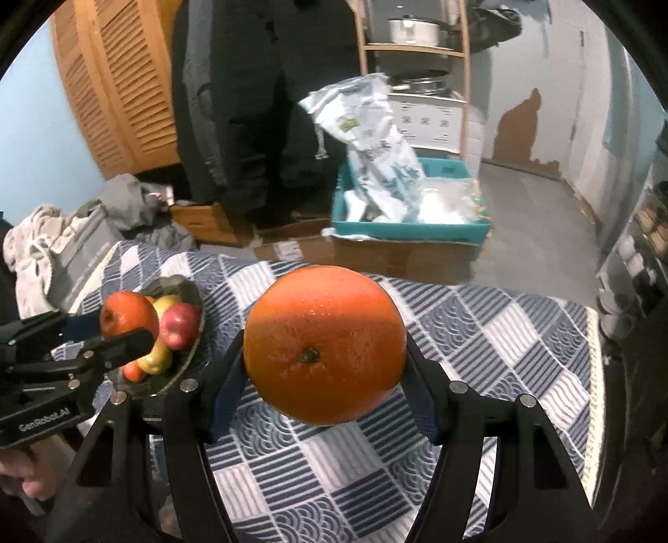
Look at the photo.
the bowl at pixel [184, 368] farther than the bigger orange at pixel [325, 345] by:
21.1 centimetres
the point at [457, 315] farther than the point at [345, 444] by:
7.0 centimetres
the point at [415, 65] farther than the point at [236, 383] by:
56.7 centimetres
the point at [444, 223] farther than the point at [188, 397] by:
43.8 centimetres
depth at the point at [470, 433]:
5.0 centimetres
